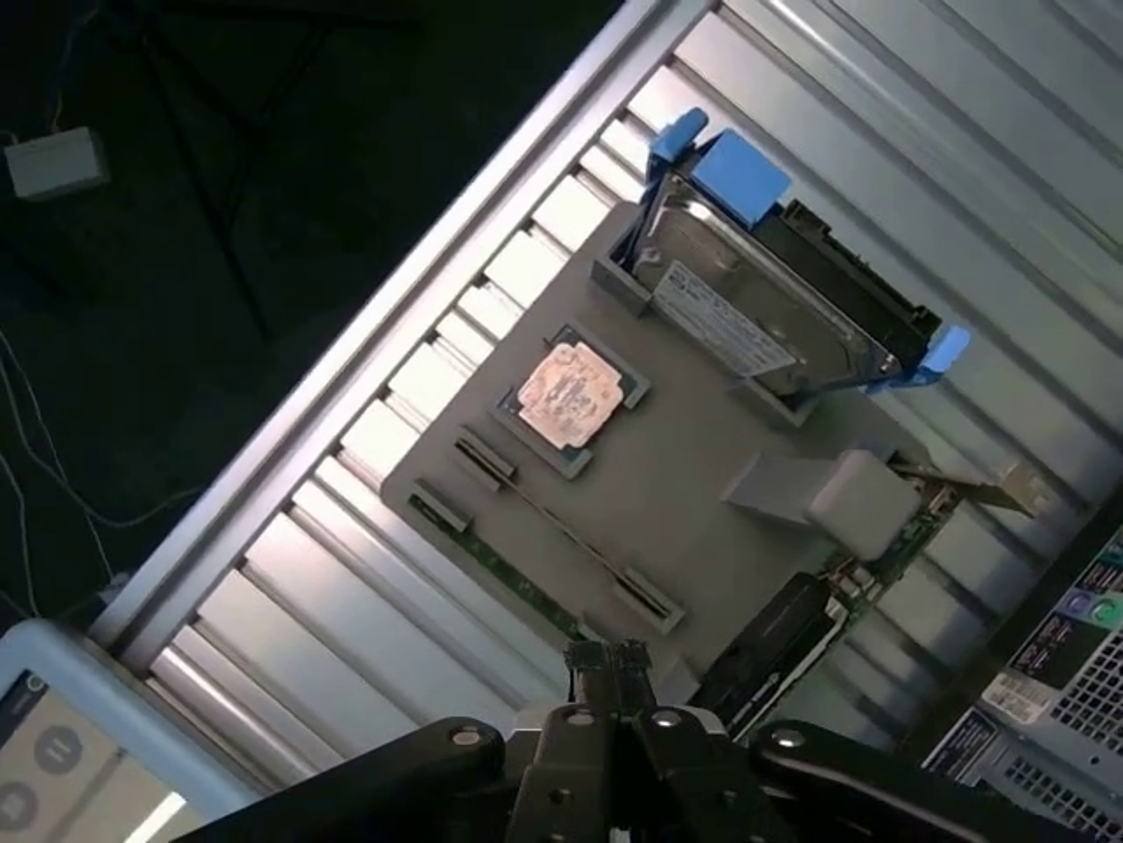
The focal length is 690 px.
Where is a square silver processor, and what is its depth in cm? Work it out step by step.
Position in the image: (571, 392)
Edges: (537, 434), (600, 359)
Apparent span = sqrt((600 - 537)**2 + (434 - 359)**2) = 98 px
True span ~ 5.0 cm
Distance = focal length * true span / apparent span = 690 * 5.0 / 98 = 35.2 cm
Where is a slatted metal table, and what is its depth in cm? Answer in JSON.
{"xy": [353, 582], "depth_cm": 37.1}
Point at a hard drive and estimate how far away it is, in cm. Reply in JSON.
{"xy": [772, 299], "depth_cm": 23.6}
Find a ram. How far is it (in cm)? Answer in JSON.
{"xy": [562, 524], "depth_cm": 33.6}
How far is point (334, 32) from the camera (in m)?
1.22
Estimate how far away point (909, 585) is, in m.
0.37
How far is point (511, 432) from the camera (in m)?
0.36
